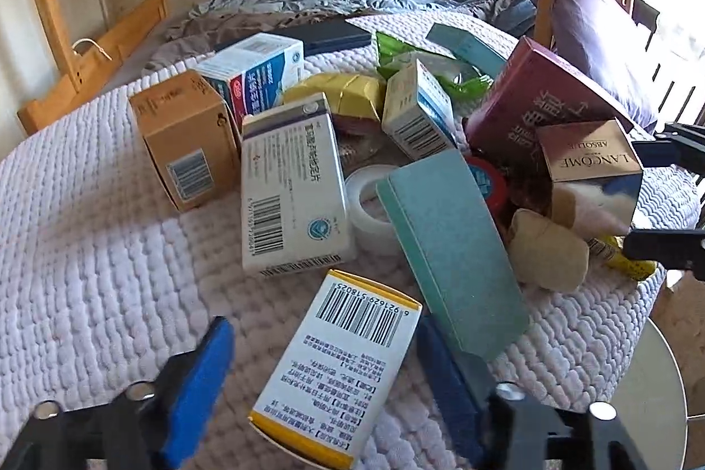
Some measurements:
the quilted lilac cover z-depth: 174 mm
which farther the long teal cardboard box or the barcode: the long teal cardboard box
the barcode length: 25 mm
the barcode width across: 14 mm
